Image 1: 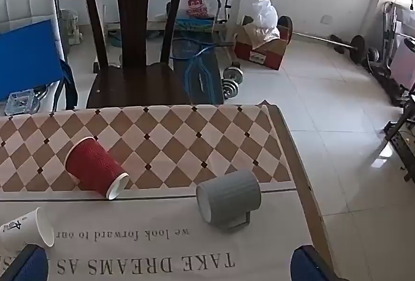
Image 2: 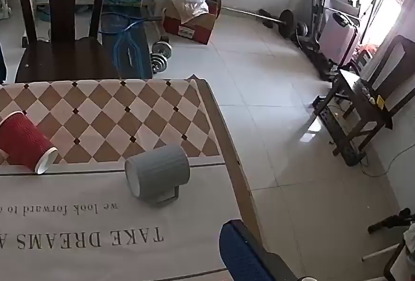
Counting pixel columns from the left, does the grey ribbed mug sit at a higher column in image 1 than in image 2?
Yes
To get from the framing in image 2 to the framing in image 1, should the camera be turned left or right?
Left
